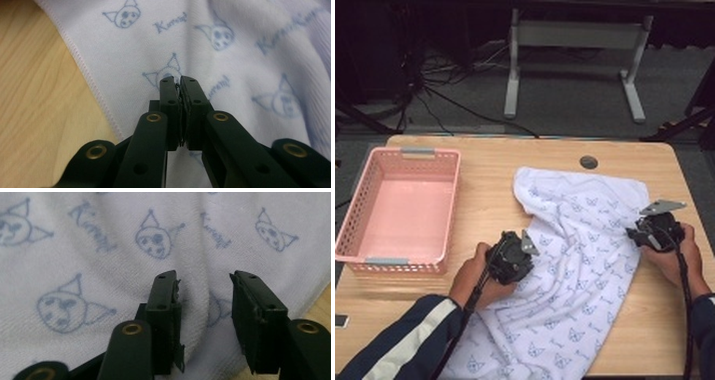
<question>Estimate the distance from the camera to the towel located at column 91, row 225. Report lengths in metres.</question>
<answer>About 0.115 meters</answer>
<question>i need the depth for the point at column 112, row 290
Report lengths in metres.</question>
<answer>About 0.099 meters</answer>
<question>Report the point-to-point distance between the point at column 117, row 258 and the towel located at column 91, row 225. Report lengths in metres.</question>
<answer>About 0.023 meters</answer>
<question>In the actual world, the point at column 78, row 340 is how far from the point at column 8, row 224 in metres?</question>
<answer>About 0.063 meters</answer>
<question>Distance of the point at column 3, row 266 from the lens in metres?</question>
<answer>About 0.101 meters</answer>
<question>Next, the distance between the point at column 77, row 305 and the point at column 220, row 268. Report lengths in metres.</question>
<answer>About 0.065 meters</answer>
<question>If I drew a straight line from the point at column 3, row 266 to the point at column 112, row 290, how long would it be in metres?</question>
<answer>About 0.045 meters</answer>
